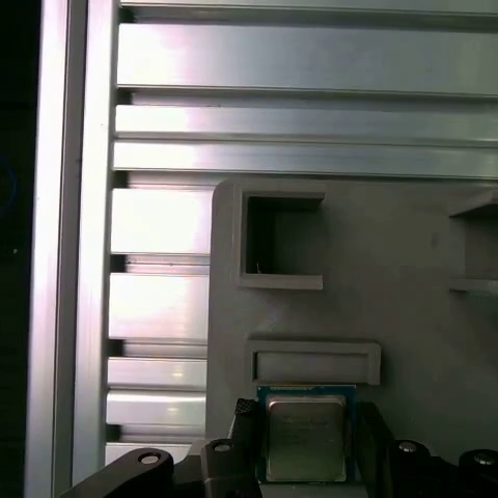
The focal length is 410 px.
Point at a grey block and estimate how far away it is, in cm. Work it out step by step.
Pixel: (298, 362)
Opposite edges: (247, 361), (380, 363)
Apparent span = sqrt((380 - 247)^2 + (363 - 361)^2) = 133 px
Actual span: about 5.7 cm
Distance from the camera = focal length * actual span / apparent span = 410 * 5.7 / 133 = 17.6 cm
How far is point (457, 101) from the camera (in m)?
0.197
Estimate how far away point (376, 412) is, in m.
0.141
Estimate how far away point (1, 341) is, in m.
1.036
